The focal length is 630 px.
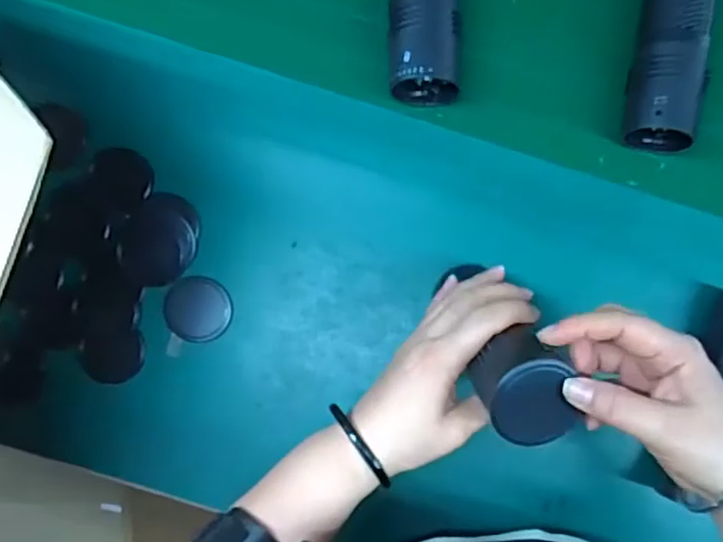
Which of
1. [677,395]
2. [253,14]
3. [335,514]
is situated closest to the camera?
[677,395]

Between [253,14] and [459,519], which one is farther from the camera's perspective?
[253,14]

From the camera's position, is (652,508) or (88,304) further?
(88,304)

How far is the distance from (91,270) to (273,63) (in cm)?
57.1

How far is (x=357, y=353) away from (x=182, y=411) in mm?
149

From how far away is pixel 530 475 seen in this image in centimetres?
47.8

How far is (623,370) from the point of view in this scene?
35.4 centimetres

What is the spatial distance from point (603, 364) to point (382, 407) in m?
0.134

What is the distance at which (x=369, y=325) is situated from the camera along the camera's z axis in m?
0.506

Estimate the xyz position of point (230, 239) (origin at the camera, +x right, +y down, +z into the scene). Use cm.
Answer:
(-10.2, -2.3, 52.3)

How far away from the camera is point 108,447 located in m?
0.518

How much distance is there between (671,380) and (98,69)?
477 mm

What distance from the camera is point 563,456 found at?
0.477 m

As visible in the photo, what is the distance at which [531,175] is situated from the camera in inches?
20.60

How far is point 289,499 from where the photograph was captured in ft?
1.132

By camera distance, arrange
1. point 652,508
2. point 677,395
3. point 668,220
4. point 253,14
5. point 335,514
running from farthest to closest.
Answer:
point 253,14, point 668,220, point 652,508, point 335,514, point 677,395

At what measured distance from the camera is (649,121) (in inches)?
18.43

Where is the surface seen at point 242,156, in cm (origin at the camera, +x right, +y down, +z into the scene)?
(-9.2, -8.8, 52.5)

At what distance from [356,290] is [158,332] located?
0.161 meters

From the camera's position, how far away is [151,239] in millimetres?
523

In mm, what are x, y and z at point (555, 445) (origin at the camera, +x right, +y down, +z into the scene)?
(156, 140, 480)

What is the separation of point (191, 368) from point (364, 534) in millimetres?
193
